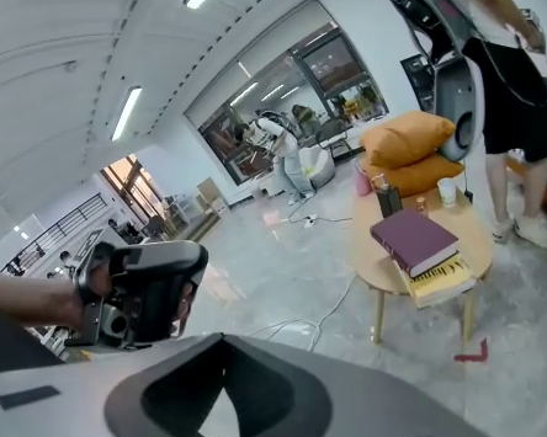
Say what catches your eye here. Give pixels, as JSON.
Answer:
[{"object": "book", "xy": [417, 240]}]

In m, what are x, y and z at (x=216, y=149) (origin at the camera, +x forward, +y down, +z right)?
(4.294, -1.704, -1.315)

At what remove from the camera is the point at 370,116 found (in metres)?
3.04

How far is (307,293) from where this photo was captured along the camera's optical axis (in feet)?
4.04

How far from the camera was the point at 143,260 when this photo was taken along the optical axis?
5.65 inches

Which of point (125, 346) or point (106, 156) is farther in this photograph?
point (106, 156)

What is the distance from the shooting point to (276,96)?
3.41 meters

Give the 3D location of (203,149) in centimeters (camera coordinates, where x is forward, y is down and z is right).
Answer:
(406.2, -165.1, -154.3)

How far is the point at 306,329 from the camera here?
986mm

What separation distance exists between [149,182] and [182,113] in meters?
2.16

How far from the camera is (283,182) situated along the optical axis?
2.72 m

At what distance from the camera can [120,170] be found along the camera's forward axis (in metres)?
4.14

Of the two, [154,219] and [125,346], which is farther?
[154,219]

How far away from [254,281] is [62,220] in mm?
5414

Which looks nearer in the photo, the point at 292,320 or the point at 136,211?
the point at 292,320

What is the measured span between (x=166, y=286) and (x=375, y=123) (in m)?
3.59

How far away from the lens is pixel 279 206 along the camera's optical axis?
3.02 metres

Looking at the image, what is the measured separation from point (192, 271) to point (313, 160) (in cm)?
299.2
